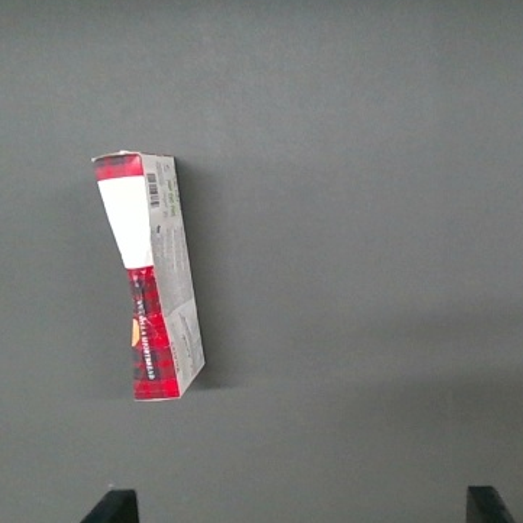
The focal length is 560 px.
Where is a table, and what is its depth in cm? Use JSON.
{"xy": [423, 248], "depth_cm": 56.0}
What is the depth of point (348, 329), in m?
0.580
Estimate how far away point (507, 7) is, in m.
0.510
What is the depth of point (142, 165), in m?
0.453
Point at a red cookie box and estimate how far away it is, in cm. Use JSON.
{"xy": [149, 274], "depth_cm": 46.8}
